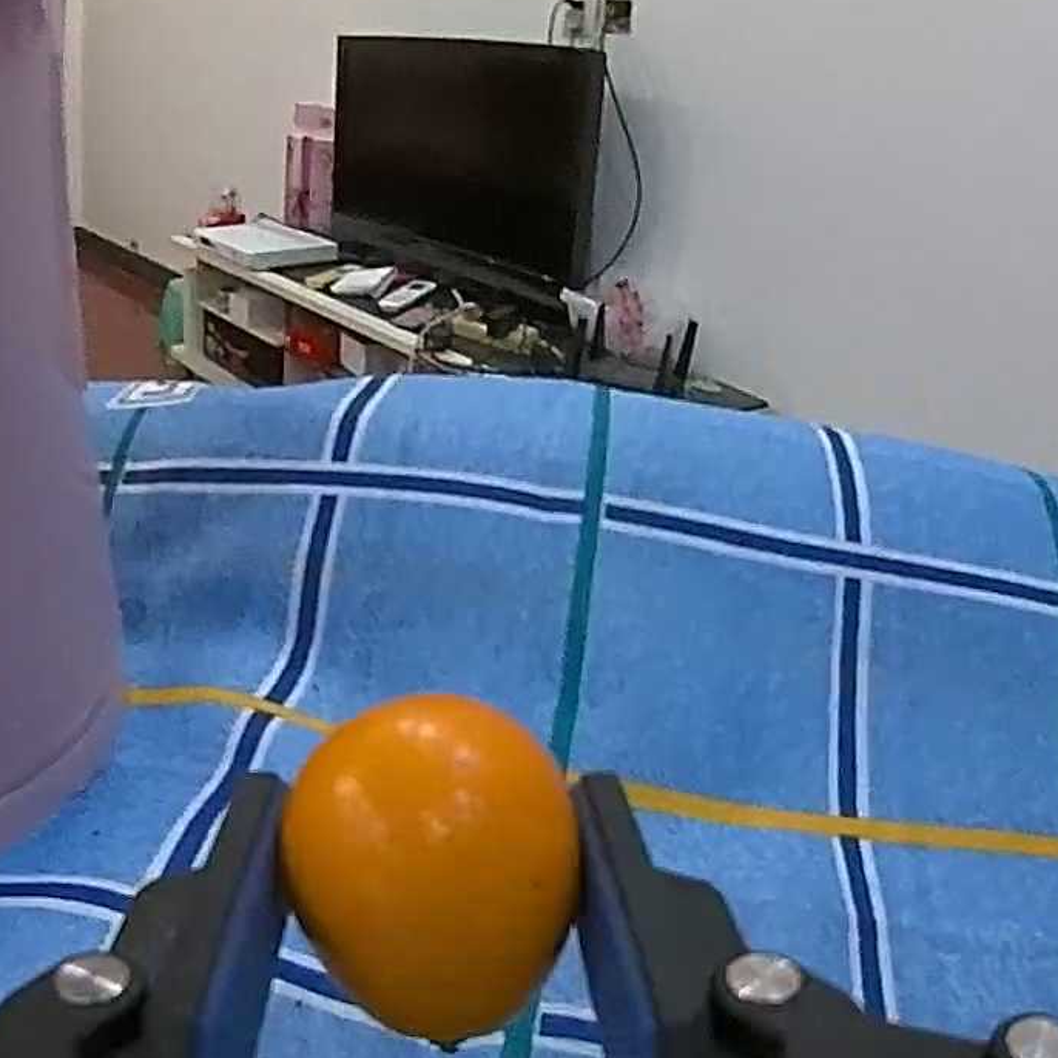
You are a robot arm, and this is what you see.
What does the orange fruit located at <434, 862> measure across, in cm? ~3.6 cm
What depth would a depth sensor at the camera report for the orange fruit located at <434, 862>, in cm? ~9.4 cm
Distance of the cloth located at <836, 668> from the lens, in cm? ~24.5 cm
